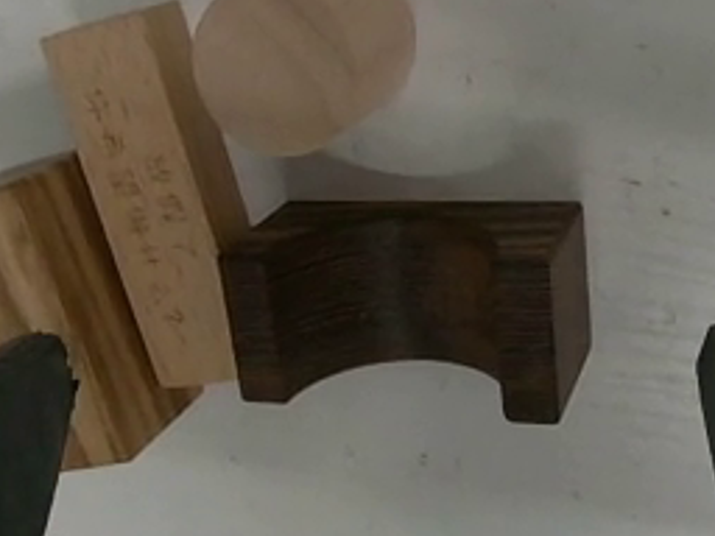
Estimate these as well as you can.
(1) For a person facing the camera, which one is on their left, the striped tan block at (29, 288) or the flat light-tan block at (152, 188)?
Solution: The flat light-tan block
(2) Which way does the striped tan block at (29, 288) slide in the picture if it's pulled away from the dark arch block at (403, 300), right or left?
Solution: Left
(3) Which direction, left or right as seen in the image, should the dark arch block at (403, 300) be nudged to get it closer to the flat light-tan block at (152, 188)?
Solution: Left
